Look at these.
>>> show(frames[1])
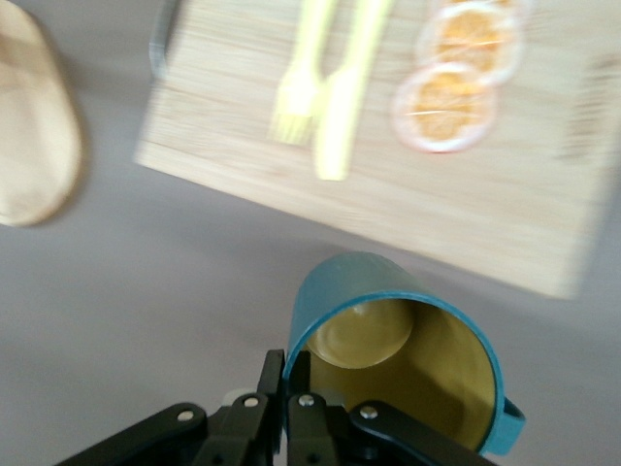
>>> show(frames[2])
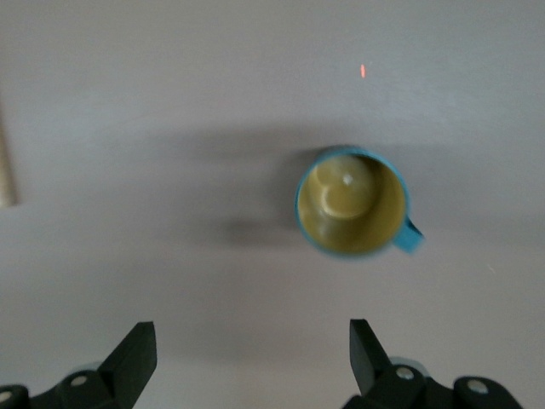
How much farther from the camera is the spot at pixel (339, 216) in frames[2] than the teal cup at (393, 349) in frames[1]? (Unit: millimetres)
109 mm
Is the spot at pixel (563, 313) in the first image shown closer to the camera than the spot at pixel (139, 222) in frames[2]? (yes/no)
Yes
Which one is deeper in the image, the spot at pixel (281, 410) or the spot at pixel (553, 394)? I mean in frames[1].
The spot at pixel (553, 394)
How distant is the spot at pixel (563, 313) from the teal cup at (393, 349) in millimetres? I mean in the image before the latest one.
123 mm
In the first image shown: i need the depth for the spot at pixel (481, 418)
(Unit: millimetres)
144 mm
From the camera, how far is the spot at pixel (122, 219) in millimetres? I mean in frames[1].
323 mm
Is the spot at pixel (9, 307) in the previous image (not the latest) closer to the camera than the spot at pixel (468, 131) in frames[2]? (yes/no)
No
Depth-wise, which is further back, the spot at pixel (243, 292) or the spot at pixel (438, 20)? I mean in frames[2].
The spot at pixel (243, 292)
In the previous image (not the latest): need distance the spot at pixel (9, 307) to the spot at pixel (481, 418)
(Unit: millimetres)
404 mm
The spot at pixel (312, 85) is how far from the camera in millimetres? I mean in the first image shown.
277 mm
